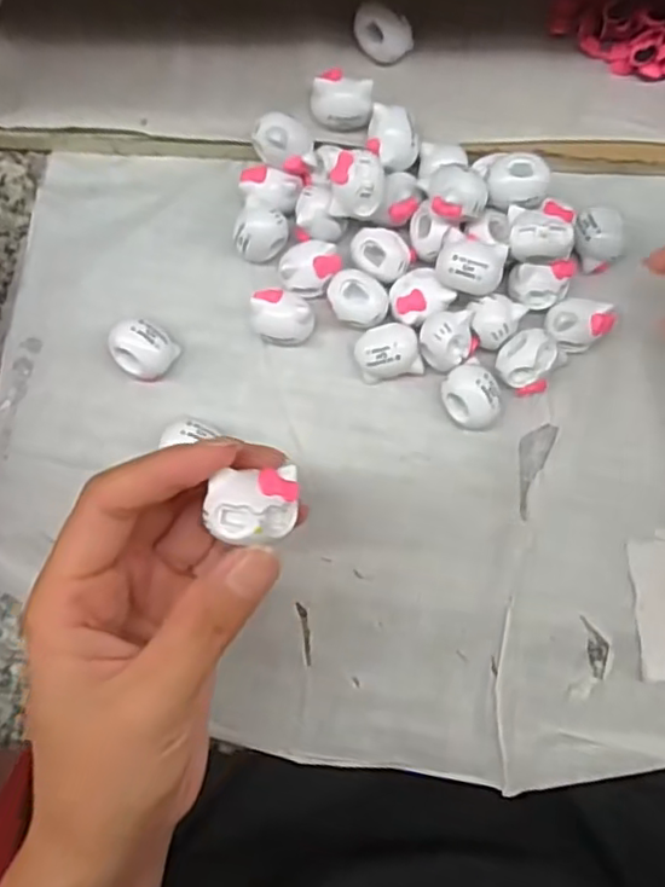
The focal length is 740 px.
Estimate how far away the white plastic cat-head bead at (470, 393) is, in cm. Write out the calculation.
Endpoints: (471, 357), (471, 430)
Physical span: about 2.9 cm
Span in pixels = 430 - 357 = 73 px
Distance = focal length * physical span / span in pixels = 740 * 2.9 / 73 = 29.4 cm
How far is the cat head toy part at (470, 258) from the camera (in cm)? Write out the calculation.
Endpoints: (437, 255), (502, 279)
Physical span: about 2.7 cm
Span in pixels = sqrt((502 - 437)^2 + (279 - 255)^2) = 69 px
Distance = focal length * physical span / span in pixels = 740 * 2.7 / 69 = 29.0 cm
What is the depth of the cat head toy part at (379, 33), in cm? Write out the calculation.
Endpoints: (381, 3), (381, 65)
Physical span: about 2.7 cm
Span in pixels = 65 - 3 = 62 px
Distance = focal length * physical span / span in pixels = 740 * 2.7 / 62 = 32.2 cm
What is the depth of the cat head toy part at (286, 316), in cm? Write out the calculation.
Endpoints: (250, 316), (315, 316)
Physical span: about 2.6 cm
Span in pixels = 315 - 250 = 65 px
Distance = focal length * physical span / span in pixels = 740 * 2.6 / 65 = 29.6 cm
